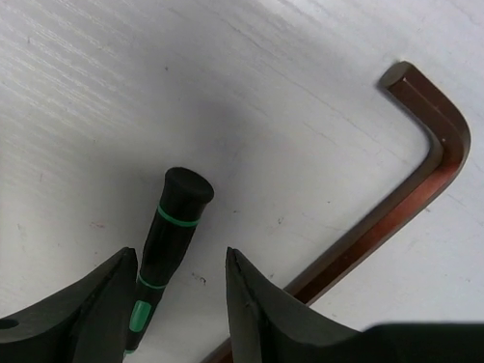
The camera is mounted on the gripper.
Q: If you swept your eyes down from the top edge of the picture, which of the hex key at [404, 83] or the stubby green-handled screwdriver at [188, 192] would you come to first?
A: the hex key
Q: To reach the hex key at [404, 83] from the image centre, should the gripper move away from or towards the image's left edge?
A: away from
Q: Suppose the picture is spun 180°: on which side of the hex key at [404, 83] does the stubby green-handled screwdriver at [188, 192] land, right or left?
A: right
